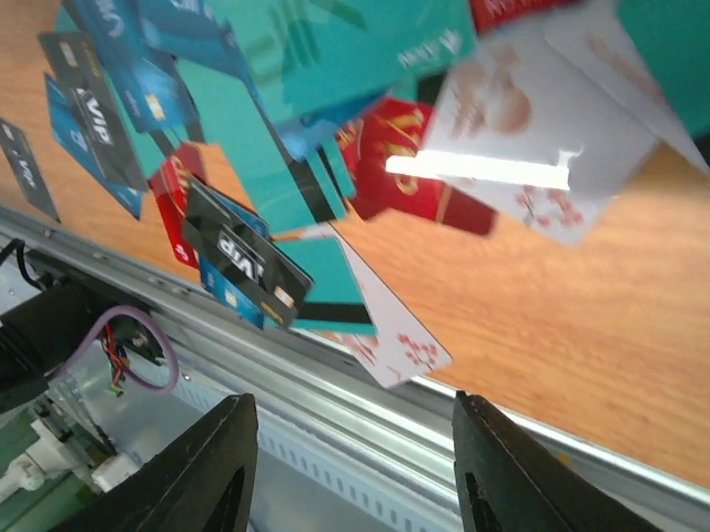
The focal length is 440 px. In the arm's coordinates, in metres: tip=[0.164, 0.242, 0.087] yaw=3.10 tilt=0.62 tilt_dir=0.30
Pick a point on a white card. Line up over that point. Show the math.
White card: pixel (585, 32)
Going straight down, the gripper lands at: (488, 244)
Error right in the picture ≈ 0.013 m
Error up in the picture ≈ 0.068 m
Picture right, in the arm's axes = (cos(yaw), sin(yaw)) = (cos(3.10), sin(3.10)) = (-0.999, 0.042)
Picture up, in the arm's axes = (-sin(yaw), cos(yaw)) = (-0.042, -0.999)
Move = error right × picture right + error up × picture up = 0.013 × (-0.999, 0.042) + 0.068 × (-0.042, -0.999) = (-0.016, -0.067) m
New position = tip + move = (0.164, 0.242) + (-0.016, -0.067) = (0.148, 0.175) m
Distance to move = √((-0.016)² + (-0.067)²) = 0.069 m
Lined up before the move (within 0.02 m)? 0.069 ≥ 0.02, so no
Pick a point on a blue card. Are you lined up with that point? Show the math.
Blue card: pixel (64, 128)
Going straight down, the gripper lands at: (488, 244)
Error right in the picture ≈ -0.271 m
Error up in the picture ≈ -0.010 m, after correcting for the viewing angle (in raw pixels, the point is above the landing spot)
Picture right, in the arm's axes = (cos(yaw), sin(yaw)) = (cos(3.10), sin(3.10)) = (-0.999, 0.042)
Picture up, in the arm's axes = (-sin(yaw), cos(yaw)) = (-0.042, -0.999)
Move = error right × picture right + error up × picture up = -0.271 × (-0.999, 0.042) + (-0.010) × (-0.042, -0.999) = (0.271, -0.001) m
New position = tip + move = (0.164, 0.242) + (0.271, -0.001) = (0.435, 0.241) m
Distance to move = √(0.271² + (-0.001)²) = 0.271 m
Lined up (within 0.02 m)? 0.271 ≥ 0.02, so no
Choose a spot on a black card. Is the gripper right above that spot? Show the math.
Black card: pixel (70, 52)
Going straight down, the gripper lands at: (488, 244)
Error right in the picture ≈ -0.228 m
Error up in the picture ≈ 0.039 m
Picture right, in the arm's axes = (cos(yaw), sin(yaw)) = (cos(3.10), sin(3.10)) = (-0.999, 0.042)
Picture up, in the arm's axes = (-sin(yaw), cos(yaw)) = (-0.042, -0.999)
Move = error right × picture right + error up × picture up = -0.228 × (-0.999, 0.042) + 0.039 × (-0.042, -0.999) = (0.226, -0.049) m
New position = tip + move = (0.164, 0.242) + (0.226, -0.049) = (0.390, 0.193) m
Distance to move = √(0.226² + (-0.049)²) = 0.231 m
Lined up (within 0.02 m)? 0.231 ≥ 0.02, so no
